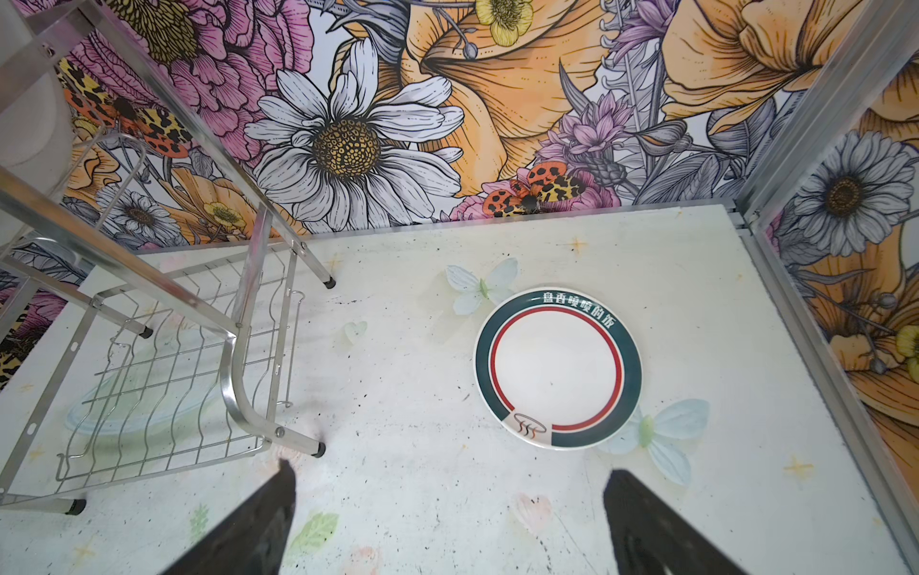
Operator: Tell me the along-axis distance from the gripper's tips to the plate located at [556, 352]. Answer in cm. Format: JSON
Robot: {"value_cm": 25.3}
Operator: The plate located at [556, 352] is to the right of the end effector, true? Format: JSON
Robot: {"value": true}
